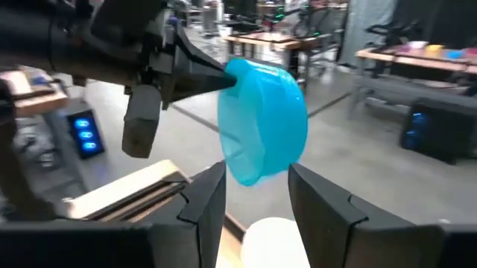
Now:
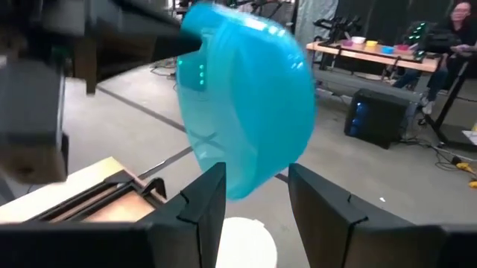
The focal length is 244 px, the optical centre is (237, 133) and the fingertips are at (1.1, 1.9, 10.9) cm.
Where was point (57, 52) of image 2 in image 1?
[156, 83]
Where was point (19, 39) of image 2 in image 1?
[137, 75]
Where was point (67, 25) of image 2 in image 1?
[162, 68]
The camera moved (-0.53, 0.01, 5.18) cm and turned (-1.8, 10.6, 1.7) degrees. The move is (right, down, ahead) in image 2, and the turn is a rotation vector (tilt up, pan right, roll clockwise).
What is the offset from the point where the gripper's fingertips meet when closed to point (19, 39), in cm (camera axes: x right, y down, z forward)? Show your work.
Match in image 1: (137, 75)
Lens distortion: small
Without the rotation = (137, 75) rotated by (1.8, -10.6, -1.7) degrees = (76, 64)
Shift in x = 76 - 19 = 57 px
Pixels from centre = 76 - 237 = -161 px
Depth = (focal length × move right - pixels from centre × move ahead) / shift = (244 × (-0.53) - (-161) × 5.18) / 57 = (-129.32 - (-833.98)) / 57 = 704.66 / 57 = 12.4 cm
Right of the camera ≈ -11.2 cm
Down from the camera ≈ -4.9 cm
From the fingertips = (right, down, depth) - fingertips = (-11.2, -4.9, 12.4) - (1.1, 1.9, 10.9) = (-12.3, -6.8, 1.5) cm
Would the fingertips close on that exact spot? no
